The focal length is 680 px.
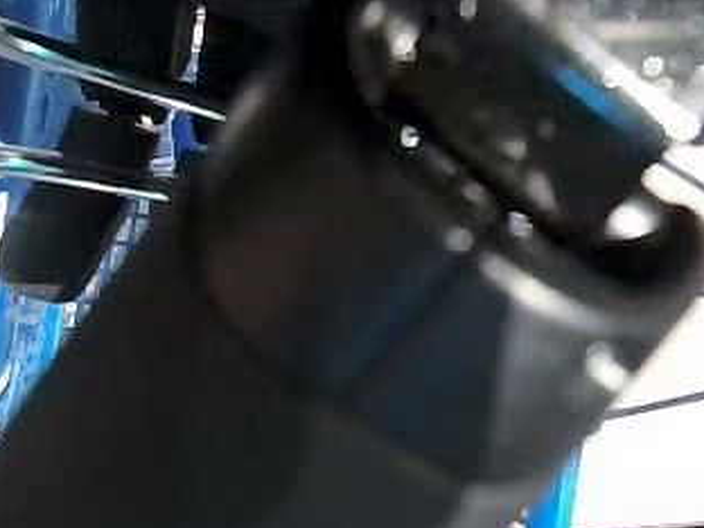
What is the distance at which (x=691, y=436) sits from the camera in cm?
82.8

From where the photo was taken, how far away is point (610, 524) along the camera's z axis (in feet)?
2.66

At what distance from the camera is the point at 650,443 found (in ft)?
2.64

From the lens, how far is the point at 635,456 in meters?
0.80
